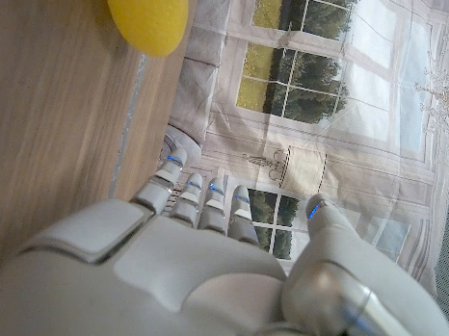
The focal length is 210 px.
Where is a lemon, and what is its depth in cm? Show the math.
Pixel: (150, 19)
Edge pixels: (118, 28), (184, 28)
Apparent span = 184 − 118 = 66 px
Actual span ≈ 5.1 cm
Distance from the camera = focal length × actual span ÷ apparent span = 210 × 5.1 ÷ 66 = 16.2 cm
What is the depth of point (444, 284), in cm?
110.1
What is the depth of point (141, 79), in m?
0.267
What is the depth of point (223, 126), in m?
0.546
